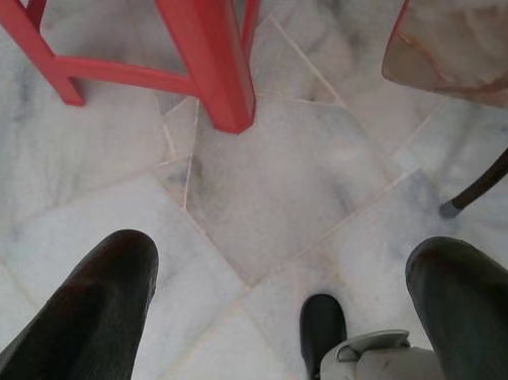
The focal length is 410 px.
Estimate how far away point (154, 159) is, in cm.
66.6
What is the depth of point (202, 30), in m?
0.424
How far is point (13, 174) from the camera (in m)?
0.678
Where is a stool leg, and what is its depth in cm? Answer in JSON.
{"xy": [203, 27], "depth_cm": 42.2}
